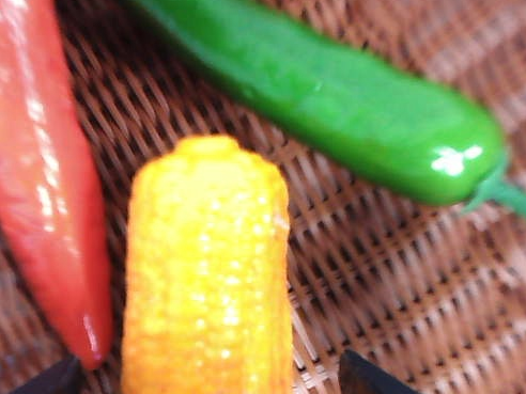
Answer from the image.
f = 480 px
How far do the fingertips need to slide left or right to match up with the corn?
left 0.2 centimetres
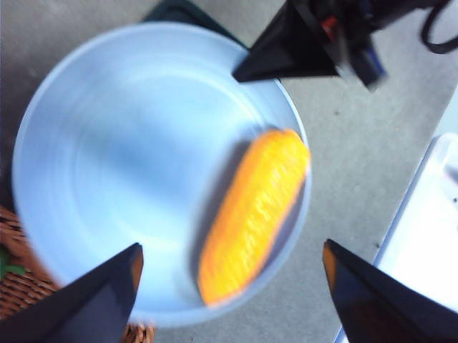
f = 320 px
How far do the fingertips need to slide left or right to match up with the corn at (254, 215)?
right 1.4 centimetres
